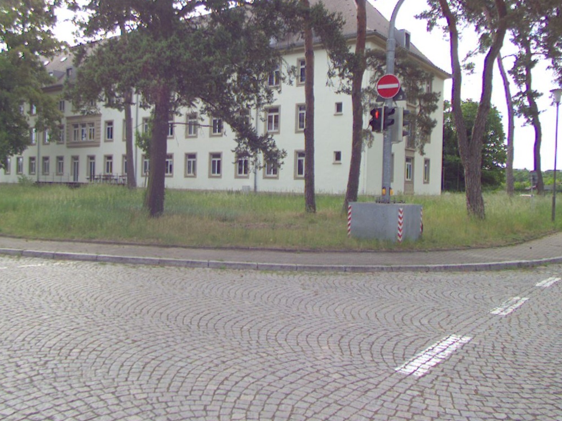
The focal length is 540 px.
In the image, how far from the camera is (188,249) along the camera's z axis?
11646 mm

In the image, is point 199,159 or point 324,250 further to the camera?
point 199,159

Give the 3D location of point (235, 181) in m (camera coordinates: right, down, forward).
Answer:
(-3.92, -2.35, 45.90)

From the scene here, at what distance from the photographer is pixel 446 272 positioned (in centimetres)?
1068

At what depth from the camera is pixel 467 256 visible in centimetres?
1274

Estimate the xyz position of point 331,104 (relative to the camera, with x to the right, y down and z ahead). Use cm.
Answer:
(360, -760, 4088)

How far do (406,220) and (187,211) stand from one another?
25.3 feet

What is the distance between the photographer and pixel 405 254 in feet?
41.3

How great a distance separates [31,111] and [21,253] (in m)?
59.7

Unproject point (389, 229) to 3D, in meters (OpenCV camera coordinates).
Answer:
(2.59, 0.42, 13.68)

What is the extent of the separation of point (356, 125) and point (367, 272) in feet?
37.8

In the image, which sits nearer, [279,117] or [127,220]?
[127,220]

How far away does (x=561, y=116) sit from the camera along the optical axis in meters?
23.3

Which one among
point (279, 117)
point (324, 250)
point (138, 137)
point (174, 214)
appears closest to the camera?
point (324, 250)

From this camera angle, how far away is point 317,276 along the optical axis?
9.62 meters

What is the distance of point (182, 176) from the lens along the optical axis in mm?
49265

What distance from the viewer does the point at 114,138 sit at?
54389 mm

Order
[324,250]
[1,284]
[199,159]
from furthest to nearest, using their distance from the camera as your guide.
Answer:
[199,159]
[324,250]
[1,284]

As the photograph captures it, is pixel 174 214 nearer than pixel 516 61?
Yes

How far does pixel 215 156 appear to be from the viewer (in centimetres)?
4867

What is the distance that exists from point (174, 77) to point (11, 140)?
146 feet

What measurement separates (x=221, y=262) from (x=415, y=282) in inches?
139

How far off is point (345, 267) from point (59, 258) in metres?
5.70
